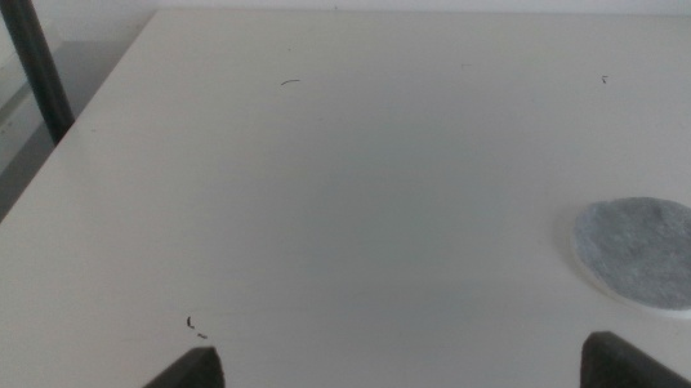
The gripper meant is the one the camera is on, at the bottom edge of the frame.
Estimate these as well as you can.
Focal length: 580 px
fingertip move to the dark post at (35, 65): left: 23.1 centimetres, up: 3.1 centimetres, forward: 29.5 centimetres
